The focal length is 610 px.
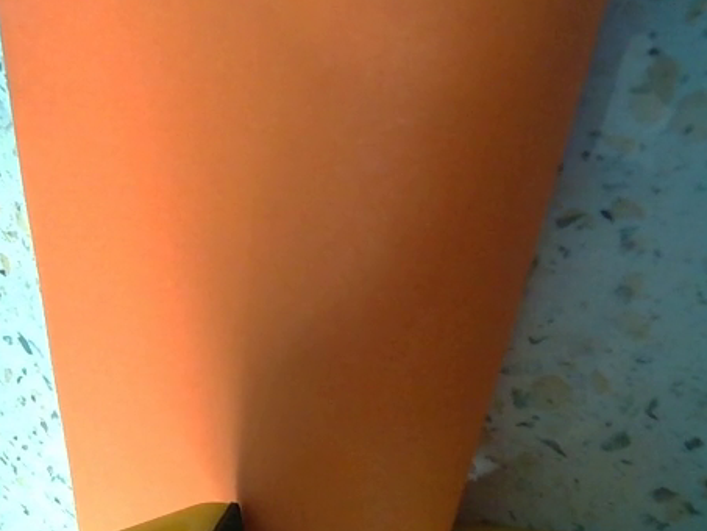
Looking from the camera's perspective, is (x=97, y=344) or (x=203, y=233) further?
(x=97, y=344)

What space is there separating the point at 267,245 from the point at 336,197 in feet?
0.041

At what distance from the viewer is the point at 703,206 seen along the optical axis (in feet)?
0.187

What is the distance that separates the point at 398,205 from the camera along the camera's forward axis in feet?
0.217

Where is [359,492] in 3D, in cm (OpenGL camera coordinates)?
(0.1, -3.1, -8.2)

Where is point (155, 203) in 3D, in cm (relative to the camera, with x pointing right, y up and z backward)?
(-2.8, 0.9, -8.6)

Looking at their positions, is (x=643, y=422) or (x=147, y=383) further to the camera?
(x=147, y=383)

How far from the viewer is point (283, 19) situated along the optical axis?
66 millimetres

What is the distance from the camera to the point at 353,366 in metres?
0.076

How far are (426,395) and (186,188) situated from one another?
0.136 feet

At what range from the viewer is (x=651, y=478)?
0.068 meters

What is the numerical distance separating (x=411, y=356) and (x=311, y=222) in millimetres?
20

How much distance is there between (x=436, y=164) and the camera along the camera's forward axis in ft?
0.206

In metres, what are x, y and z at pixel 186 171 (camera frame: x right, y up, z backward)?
(-0.022, 0.012, -0.081)

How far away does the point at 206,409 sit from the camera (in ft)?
0.313

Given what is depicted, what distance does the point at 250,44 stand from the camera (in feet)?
0.226

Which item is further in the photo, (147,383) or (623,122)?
(147,383)

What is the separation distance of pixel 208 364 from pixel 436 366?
0.123 feet

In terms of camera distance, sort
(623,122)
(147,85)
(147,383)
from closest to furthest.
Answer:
(623,122), (147,85), (147,383)

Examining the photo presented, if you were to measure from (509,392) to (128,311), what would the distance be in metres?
0.061

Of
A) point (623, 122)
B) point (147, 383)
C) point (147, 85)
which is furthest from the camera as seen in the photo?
point (147, 383)

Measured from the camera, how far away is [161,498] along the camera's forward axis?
0.114 m
